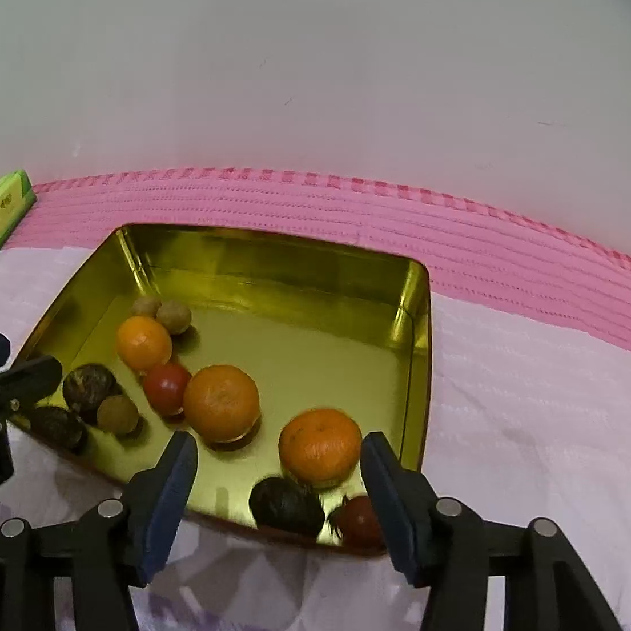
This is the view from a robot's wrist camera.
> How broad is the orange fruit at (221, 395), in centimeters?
My estimate is 4.1 cm.
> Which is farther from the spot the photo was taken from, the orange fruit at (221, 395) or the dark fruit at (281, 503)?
It's the orange fruit.
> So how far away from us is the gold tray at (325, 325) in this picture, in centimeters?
The gold tray at (325, 325) sits about 24.3 cm away.
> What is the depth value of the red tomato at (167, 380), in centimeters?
That's 19.3 cm.
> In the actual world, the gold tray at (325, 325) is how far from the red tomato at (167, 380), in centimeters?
Best guess: 11.4 cm.
